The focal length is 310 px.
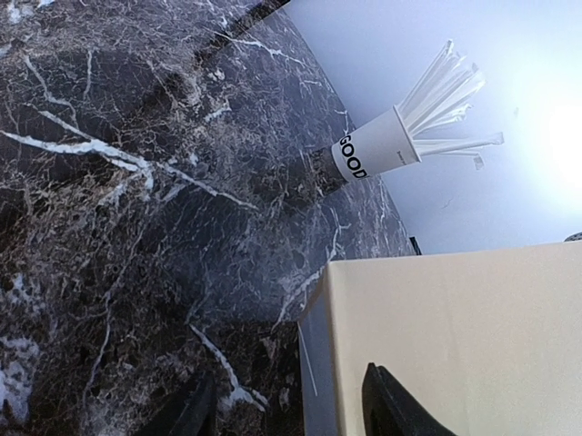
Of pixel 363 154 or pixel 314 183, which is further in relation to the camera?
pixel 363 154

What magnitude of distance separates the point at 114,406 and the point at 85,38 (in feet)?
0.62

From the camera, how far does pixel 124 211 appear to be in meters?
0.13

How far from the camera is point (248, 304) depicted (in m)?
0.18

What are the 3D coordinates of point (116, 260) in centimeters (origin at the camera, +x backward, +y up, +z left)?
(-12.1, -1.8, 7.2)

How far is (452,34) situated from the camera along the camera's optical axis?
22.09 inches

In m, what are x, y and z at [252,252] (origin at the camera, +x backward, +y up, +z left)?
(-0.204, -0.022, 0.020)

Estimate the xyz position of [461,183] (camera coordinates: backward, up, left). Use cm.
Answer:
(-72.1, 9.5, -46.5)

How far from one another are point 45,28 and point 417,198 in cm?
83.0

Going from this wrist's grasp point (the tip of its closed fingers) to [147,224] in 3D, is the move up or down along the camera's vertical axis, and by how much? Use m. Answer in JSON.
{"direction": "up", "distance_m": 0.051}

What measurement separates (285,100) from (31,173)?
1.009 feet

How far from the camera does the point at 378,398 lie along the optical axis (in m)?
0.08

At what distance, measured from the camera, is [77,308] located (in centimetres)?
9.8

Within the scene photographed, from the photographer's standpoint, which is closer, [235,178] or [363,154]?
[235,178]

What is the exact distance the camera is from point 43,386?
0.244ft

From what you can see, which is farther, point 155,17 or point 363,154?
point 363,154

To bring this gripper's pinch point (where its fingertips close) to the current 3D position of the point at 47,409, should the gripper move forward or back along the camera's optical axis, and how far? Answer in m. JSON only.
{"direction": "back", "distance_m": 0.021}

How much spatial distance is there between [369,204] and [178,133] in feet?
1.29

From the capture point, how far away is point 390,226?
0.60 meters

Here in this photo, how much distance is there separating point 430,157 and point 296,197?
0.58 meters

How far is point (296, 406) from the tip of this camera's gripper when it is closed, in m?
0.11

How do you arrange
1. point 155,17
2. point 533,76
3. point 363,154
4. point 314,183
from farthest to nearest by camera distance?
point 533,76 → point 363,154 → point 314,183 → point 155,17

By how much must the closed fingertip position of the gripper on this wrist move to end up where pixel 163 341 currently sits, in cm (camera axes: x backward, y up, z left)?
(-3.3, -0.1, 5.6)

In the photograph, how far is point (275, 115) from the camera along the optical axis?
314 millimetres

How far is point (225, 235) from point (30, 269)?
0.12m

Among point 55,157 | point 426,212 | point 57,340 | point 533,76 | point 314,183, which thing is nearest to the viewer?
point 57,340

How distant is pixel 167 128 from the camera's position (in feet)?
0.57
